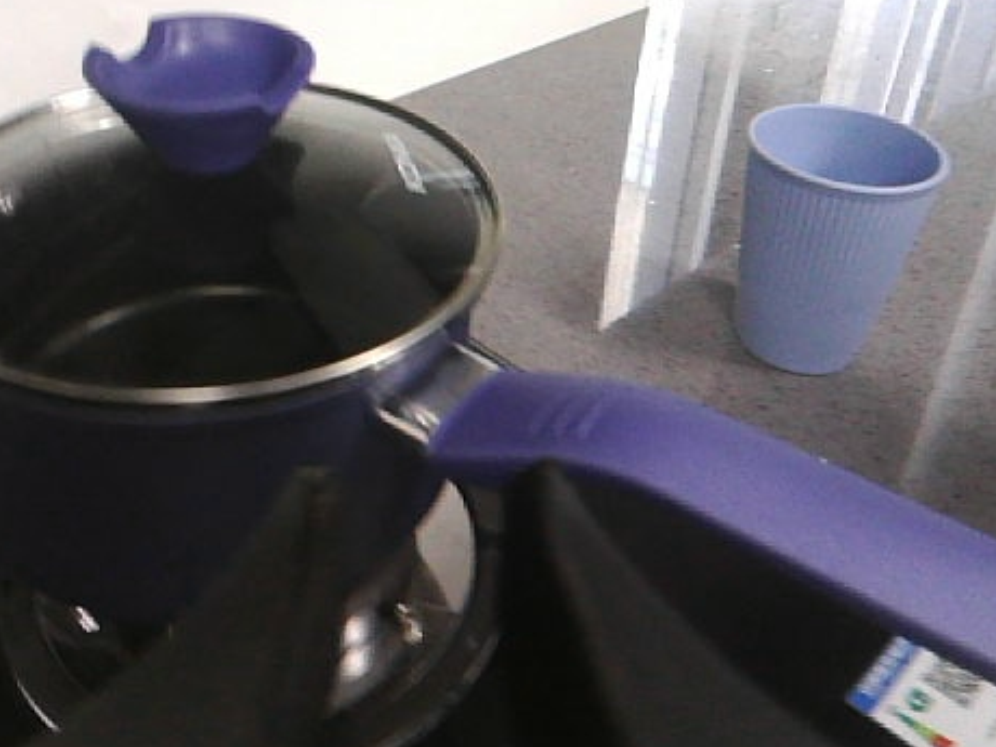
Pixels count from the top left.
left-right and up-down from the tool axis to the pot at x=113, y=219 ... Left by 8.4 cm and down by 2.5 cm
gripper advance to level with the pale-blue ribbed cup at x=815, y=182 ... 31.9 cm
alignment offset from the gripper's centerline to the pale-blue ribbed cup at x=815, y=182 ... Right by 16.2 cm and down by 5.9 cm
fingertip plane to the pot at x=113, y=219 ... 18.0 cm
